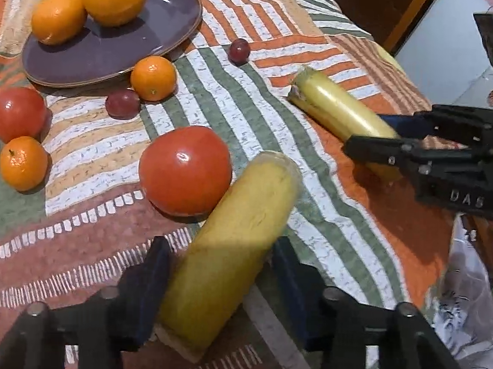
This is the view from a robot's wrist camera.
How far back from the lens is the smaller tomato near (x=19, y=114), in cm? 14 cm
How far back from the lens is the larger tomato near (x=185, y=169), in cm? 12 cm
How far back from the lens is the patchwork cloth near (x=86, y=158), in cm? 16 cm
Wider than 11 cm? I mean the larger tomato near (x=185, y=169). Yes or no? no
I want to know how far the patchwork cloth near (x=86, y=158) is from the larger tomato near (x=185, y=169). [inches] 3 in
